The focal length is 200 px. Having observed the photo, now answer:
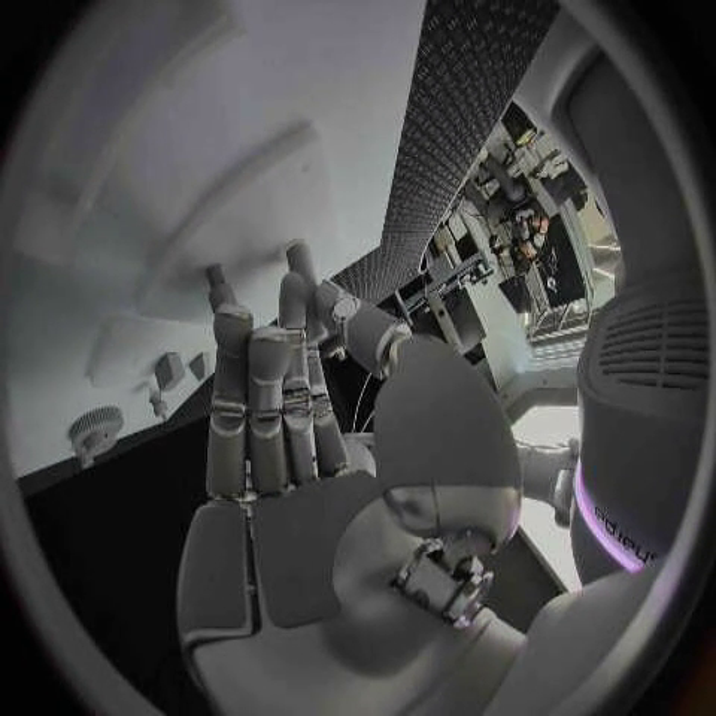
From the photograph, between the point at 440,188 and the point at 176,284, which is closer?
the point at 176,284

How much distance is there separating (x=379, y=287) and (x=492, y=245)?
2.59m

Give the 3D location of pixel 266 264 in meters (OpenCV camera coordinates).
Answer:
(-0.061, -0.052, 0.127)

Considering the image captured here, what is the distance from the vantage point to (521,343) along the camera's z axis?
2.87m

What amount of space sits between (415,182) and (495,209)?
2594 mm

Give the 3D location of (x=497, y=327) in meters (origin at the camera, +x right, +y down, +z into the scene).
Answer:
(2.528, -0.427, 2.964)

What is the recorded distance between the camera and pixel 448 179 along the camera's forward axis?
0.557ft

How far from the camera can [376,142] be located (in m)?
0.09

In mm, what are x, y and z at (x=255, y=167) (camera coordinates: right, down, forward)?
(-41, -64, 64)

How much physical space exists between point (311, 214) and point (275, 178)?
40 millimetres

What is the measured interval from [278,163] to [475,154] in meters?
0.20

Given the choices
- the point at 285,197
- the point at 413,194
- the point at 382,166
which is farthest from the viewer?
the point at 413,194

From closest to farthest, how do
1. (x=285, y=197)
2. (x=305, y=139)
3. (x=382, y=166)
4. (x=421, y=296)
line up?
(x=305, y=139) < (x=285, y=197) < (x=382, y=166) < (x=421, y=296)

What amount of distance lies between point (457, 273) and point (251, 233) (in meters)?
1.33

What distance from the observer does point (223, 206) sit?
0.223ft

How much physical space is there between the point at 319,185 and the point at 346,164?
0.02 metres

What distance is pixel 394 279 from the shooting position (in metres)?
0.45

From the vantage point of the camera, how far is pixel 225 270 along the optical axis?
4.04 inches

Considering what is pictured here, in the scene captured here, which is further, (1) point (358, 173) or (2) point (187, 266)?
(1) point (358, 173)

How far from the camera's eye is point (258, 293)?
151mm

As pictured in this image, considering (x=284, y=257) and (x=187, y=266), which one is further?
(x=284, y=257)

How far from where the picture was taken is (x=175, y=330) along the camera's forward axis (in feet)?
0.35

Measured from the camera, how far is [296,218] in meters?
0.11
